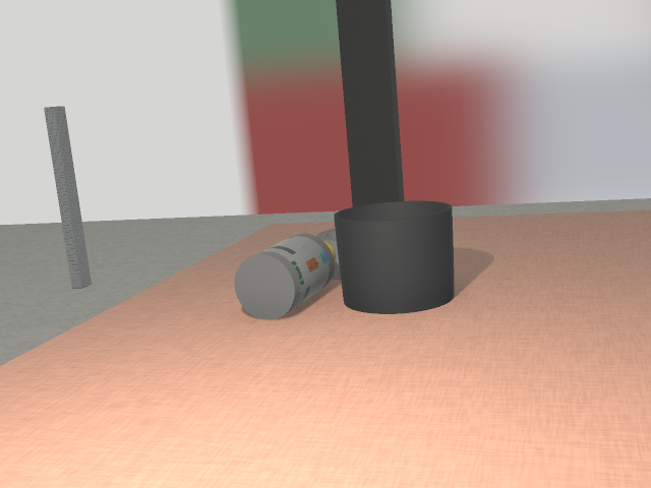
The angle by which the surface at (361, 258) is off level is 88°.
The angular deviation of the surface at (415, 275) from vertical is 2°.
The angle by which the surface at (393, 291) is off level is 88°.
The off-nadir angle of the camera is 79°.
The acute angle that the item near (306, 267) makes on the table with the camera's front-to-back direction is 23°.
